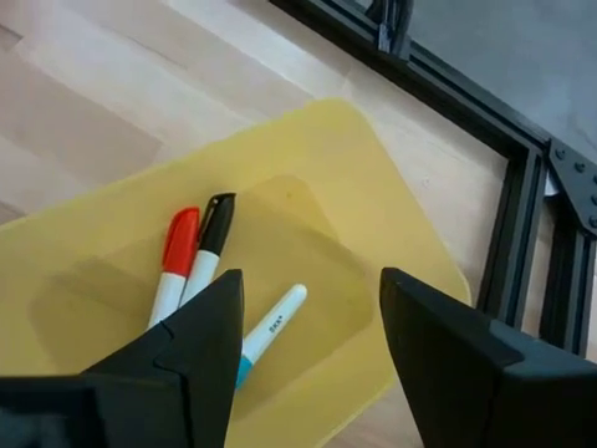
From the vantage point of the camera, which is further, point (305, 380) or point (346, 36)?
point (346, 36)

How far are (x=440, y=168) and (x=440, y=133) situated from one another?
0.098 ft

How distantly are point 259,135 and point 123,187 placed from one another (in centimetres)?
8.9

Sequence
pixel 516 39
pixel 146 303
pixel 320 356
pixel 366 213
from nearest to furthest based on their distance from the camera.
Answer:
pixel 146 303
pixel 320 356
pixel 366 213
pixel 516 39

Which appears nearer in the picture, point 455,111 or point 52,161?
point 52,161

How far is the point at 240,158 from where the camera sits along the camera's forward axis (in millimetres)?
248

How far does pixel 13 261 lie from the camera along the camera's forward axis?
0.189 metres

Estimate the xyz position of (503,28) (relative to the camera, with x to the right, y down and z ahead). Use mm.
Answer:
(649, -623, 1305)

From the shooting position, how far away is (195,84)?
0.252 meters

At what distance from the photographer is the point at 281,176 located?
0.836 ft

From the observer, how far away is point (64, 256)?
0.649 feet

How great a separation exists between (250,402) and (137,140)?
0.516 ft

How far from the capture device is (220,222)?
22.1 centimetres

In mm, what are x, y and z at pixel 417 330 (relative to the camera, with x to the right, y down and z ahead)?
(25, 22, 86)

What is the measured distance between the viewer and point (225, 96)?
0.845 feet

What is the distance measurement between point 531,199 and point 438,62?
12.4cm

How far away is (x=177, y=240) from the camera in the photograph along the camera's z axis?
0.209 meters
